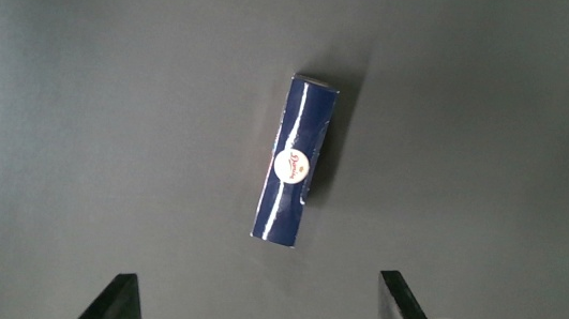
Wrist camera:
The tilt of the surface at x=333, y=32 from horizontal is 0 degrees.
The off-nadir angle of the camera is 14 degrees.
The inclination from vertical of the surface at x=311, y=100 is 87 degrees.
